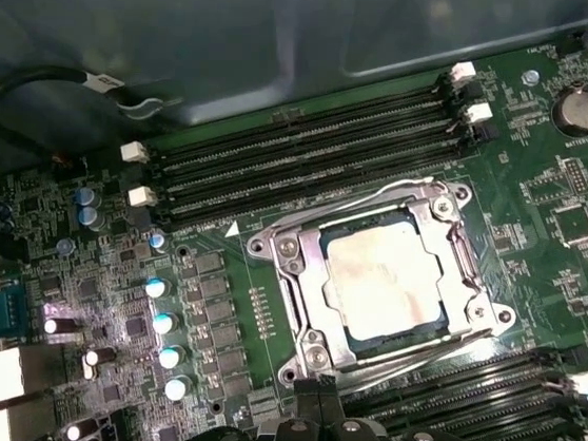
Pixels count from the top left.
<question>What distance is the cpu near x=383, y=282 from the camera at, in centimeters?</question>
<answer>approximately 17.2 centimetres</answer>
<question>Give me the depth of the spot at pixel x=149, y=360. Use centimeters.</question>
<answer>approximately 17.1 centimetres</answer>
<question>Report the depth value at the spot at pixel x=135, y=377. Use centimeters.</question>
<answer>approximately 17.0 centimetres</answer>
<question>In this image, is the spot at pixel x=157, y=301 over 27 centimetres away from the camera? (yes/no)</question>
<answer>no</answer>
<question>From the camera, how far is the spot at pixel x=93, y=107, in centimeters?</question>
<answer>approximately 16.5 centimetres</answer>
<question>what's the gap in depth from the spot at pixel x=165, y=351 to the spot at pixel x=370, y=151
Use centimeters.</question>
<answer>approximately 2.6 centimetres</answer>
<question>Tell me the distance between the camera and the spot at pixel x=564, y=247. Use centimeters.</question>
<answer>approximately 18.4 centimetres</answer>
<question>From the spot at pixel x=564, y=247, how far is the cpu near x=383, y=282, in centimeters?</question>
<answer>approximately 8.5 centimetres</answer>
